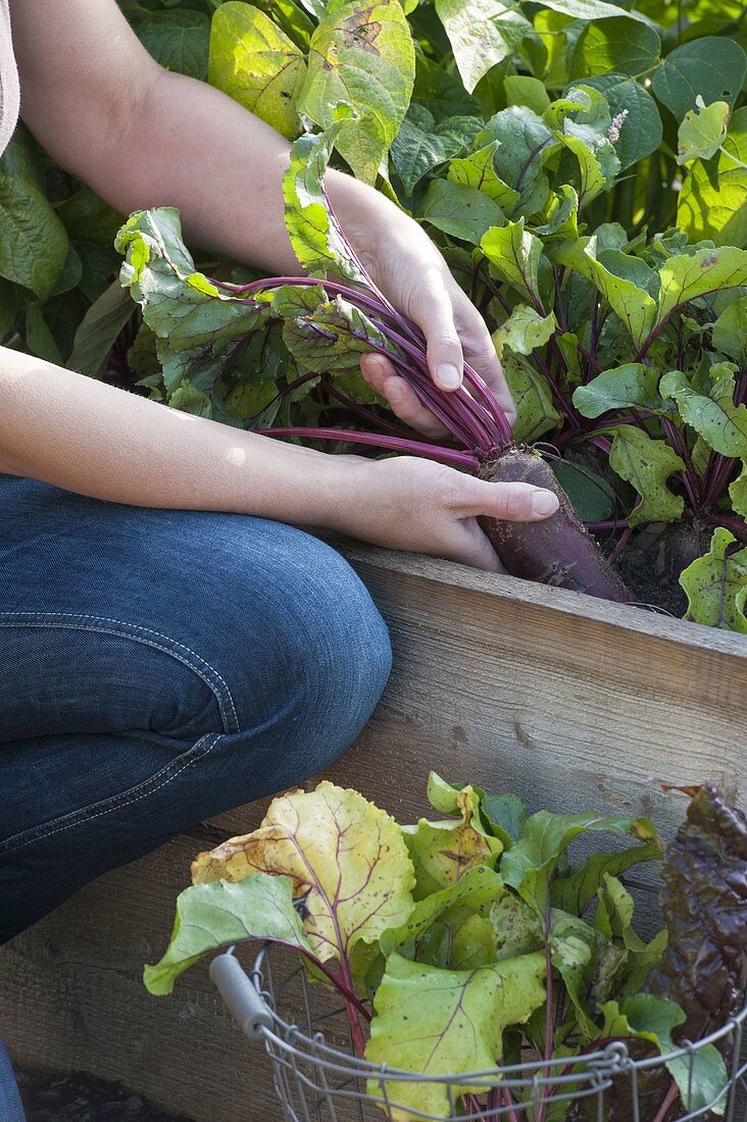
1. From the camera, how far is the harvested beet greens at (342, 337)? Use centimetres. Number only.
108.1
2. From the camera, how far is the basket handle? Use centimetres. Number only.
80.3
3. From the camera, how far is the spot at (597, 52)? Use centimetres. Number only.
128.0
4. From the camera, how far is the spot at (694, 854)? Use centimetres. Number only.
82.8
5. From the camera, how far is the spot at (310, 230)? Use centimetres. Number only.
105.2
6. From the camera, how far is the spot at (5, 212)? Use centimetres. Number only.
122.4
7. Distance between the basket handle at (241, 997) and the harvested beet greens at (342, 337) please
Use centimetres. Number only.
44.9
